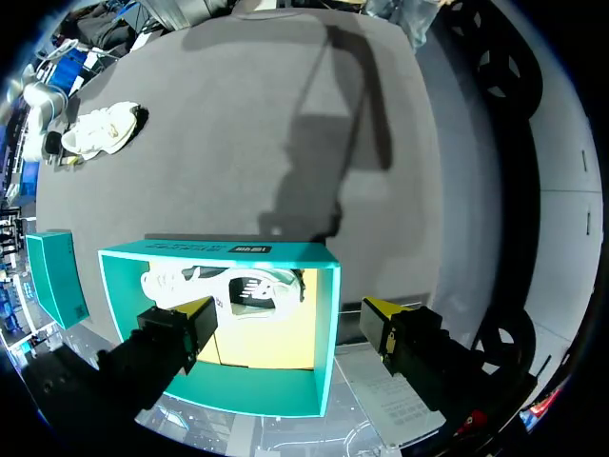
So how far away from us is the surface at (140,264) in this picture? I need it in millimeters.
The depth is 315 mm.
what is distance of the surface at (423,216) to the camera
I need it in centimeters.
Approximately 35.3 cm.
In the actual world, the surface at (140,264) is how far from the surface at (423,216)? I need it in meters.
About 0.588 m apart.
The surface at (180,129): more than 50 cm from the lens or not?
no
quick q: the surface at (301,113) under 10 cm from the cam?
no
